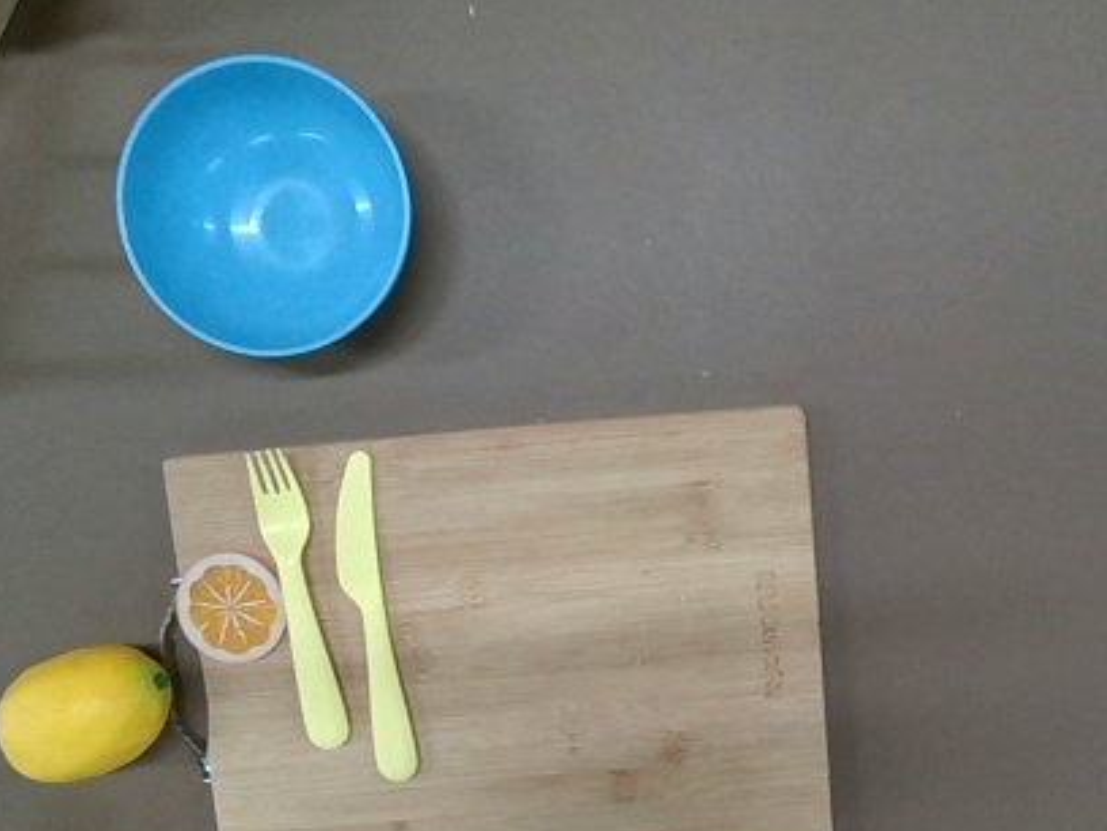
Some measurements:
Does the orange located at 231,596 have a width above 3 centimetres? Yes.
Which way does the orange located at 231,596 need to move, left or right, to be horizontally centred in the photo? Right.
